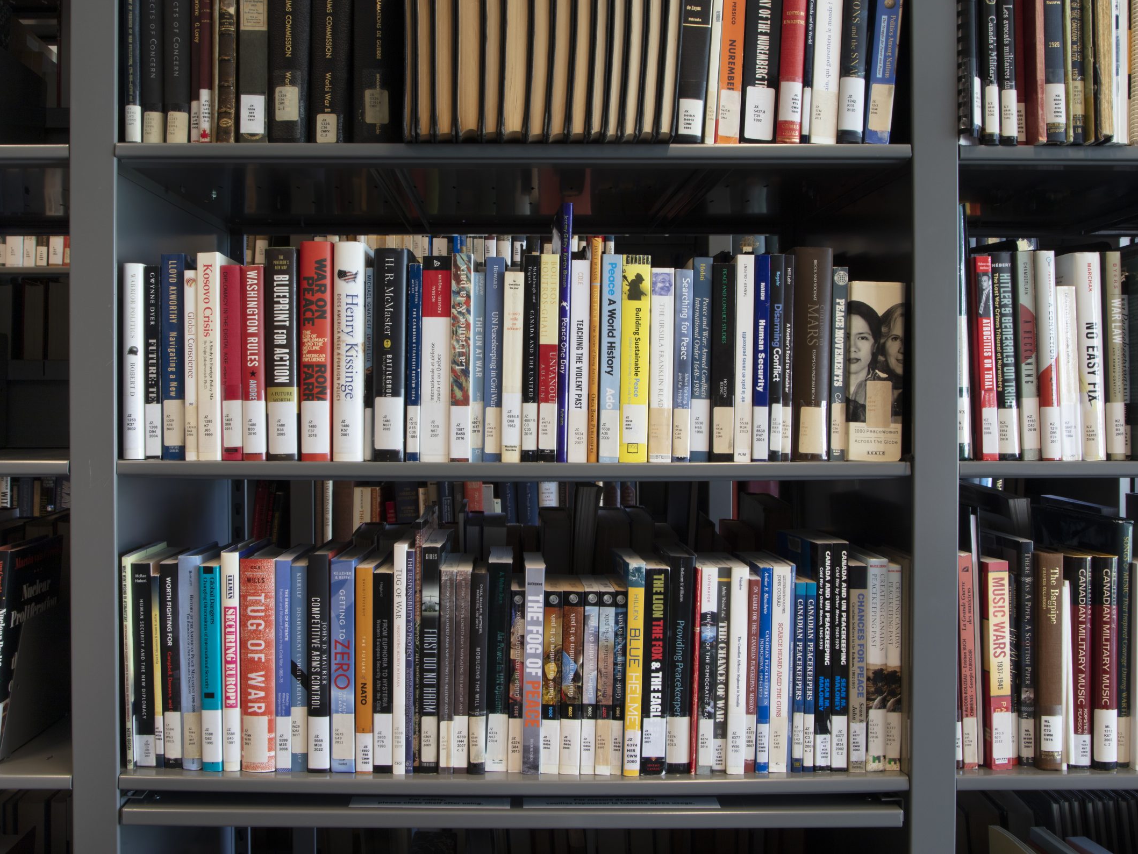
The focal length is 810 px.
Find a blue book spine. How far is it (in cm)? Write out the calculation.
Location: (341, 663)
Edges: (341, 555), (341, 773)
Span in pixels = 773 - 555 = 218 px
Actual span ~ 23.6 cm
Distance = focal length * actual span / span in pixels = 810 * 23.6 / 218 = 87.7 cm
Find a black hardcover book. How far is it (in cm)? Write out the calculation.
Location: (680, 655)
Edges: (680, 545), (680, 773)
Span in pixels = 773 - 545 = 228 px
Actual span ~ 24.9 cm
Distance = focal length * actual span / span in pixels = 810 * 24.9 / 228 = 88.5 cm
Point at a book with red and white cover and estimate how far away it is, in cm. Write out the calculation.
Location: (316, 349)
Edges: (316, 459), (319, 239)
Span in pixels = sqrt((319 - 316)**2 + (459 - 239)**2) = 220 px
Actual span ~ 23.9 cm
Distance = focal length * actual span / span in pixels = 810 * 23.9 / 220 = 88.0 cm
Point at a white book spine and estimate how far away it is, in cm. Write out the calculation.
Location: (347, 349)
Edges: (347, 459), (350, 242)
Span in pixels = sqrt((350 - 347)**2 + (459 - 242)**2) = 217 px
Actual span ~ 23.6 cm
Distance = focal length * actual span / span in pixels = 810 * 23.6 / 217 = 88.1 cm
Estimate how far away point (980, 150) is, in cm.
87.0
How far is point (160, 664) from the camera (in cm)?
88.0
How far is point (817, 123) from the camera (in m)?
0.883
